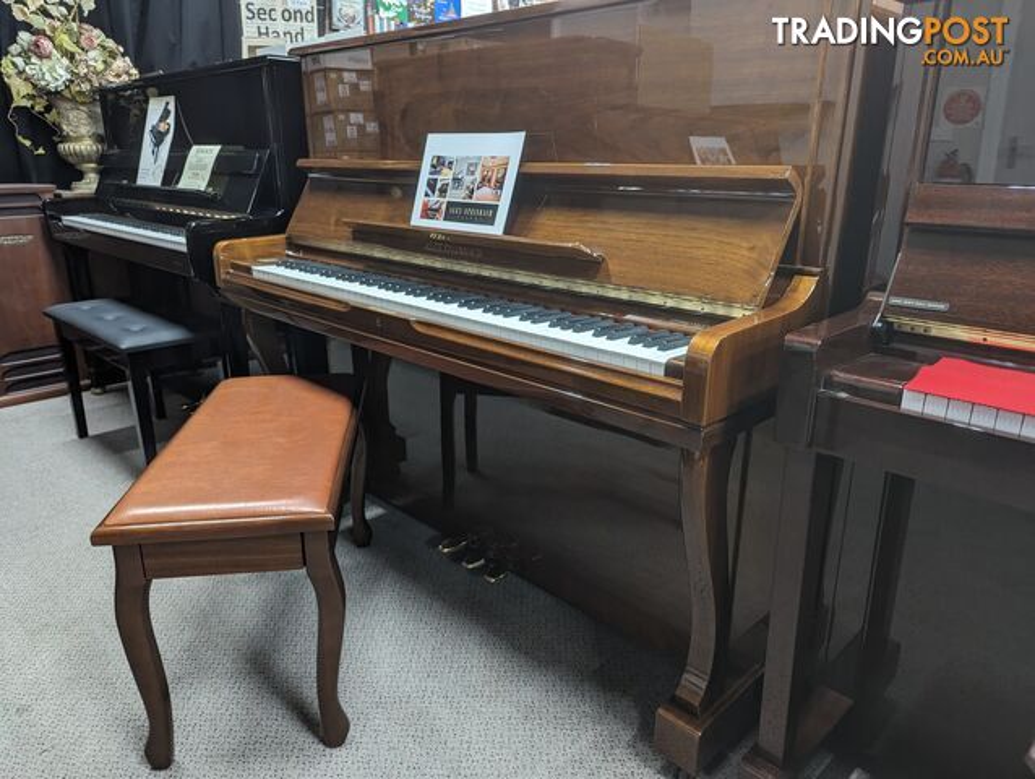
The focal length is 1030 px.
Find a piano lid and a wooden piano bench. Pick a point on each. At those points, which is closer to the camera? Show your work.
Piano lid: at (579, 228), depth ≈ 243.2 cm
Wooden piano bench: at (240, 520), depth ≈ 215.4 cm
Comparison: 215.4 < 243.2
Closer: wooden piano bench
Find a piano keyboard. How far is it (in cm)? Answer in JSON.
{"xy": [485, 315], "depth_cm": 231.5}
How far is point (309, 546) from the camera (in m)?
2.204
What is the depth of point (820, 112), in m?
2.045
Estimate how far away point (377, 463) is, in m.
3.505
